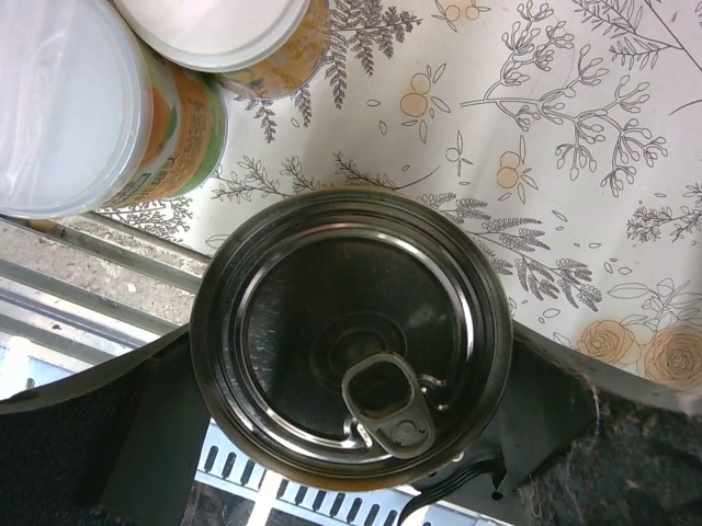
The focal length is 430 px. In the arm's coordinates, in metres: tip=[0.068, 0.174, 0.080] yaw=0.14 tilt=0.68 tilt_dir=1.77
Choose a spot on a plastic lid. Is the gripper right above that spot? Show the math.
Plastic lid: pixel (74, 93)
Where the gripper would land: (352, 321)
Gap right in the picture ≈ -0.082 m
Gap up in the picture ≈ 0.073 m
Picture right, in the arm's axes = (cos(yaw), sin(yaw)) = (cos(0.14), sin(0.14)) = (0.990, 0.140)
Picture up, in the arm's axes = (-sin(yaw), cos(yaw)) = (-0.140, 0.990)
Move = gap right × picture right + gap up × picture up = -0.082 × (0.990, 0.140) + 0.073 × (-0.140, 0.990) = (-0.091, 0.061) m
Target = tip + move = (0.068, 0.174) + (-0.091, 0.061) = (-0.023, 0.235) m
Distance to move = √((-0.091)² + 0.061²) = 0.110 m
Lined up (within 0.02 m)? 0.110 ≥ 0.02, so no
